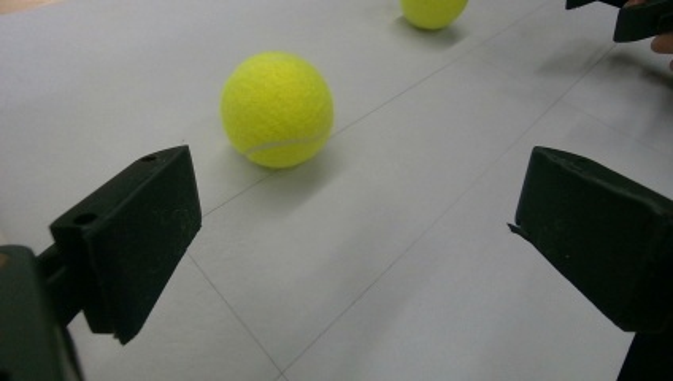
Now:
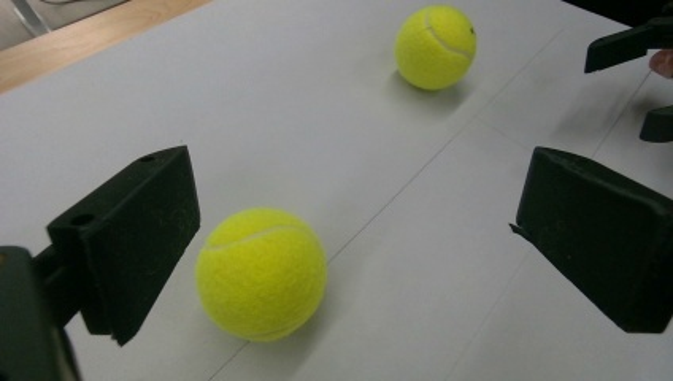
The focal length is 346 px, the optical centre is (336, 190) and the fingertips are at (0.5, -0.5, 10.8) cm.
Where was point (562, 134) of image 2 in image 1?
[546, 71]
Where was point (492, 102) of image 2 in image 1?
[485, 43]
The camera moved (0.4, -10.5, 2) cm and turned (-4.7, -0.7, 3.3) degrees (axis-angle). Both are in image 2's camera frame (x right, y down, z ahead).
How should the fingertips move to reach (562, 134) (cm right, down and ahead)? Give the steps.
In image 1: (546, 71)
Lens distortion: small
With the camera's turn undone = (546, 71) rotated by (4.7, 0.7, -3.3) degrees = (551, 24)
Parallax in y = 24 − 134 = -110 px
Pixels from centre = 24 − 190 = -166 px
Depth = (focal length × move down − pixels from centre × move ahead) ÷ parallax = (346 × (-10.5) − (-166) × 2) ÷ (-110) = (-3633 − (-332)) ÷ (-110) = -3301 ÷ (-110) = 30.0 cm
Right of the camera ≈ 19.9 cm
Down from the camera ≈ -5.0 cm
Offset = (right, down, depth) − fingertips = (19.9, -5.0, 30.0) − (0.5, -0.5, 10.8) = (19.4, -4.5, 19.2) cm
Between the fingers? no
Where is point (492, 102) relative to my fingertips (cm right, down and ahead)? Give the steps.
In image 1: (485, 43)
Lens distortion: small
With the camera's turn undone = (485, 43) rotated by (4.7, 0.7, -3.3) degrees = (486, -2)
Parallax in y = -2 − 102 = -104 px
Pixels from centre = -2 − 190 = -192 px
Depth = (focal length × move down − pixels from centre × move ahead) ÷ parallax = (346 × (-10.5) − (-192) × 2) ÷ (-104) = (-3633 − (-384)) ÷ (-104) = -3249 ÷ (-104) = 31.2 cm
Right of the camera = (x − centre x) × depth ÷ focal length = (492 − 336) × 31.2 ÷ 346 = 14.1 cm
Down from the camera = (y − centre y) × depth ÷ focal length = (102 − 190) × 31.2 ÷ 346 = -7.9 cm
Offset = (right, down, depth) − fingertips = (14.1, -7.9, 31.2) − (0.5, -0.5, 10.8) = (13.6, -7.4, 20.4) cm
Between the fingers? no
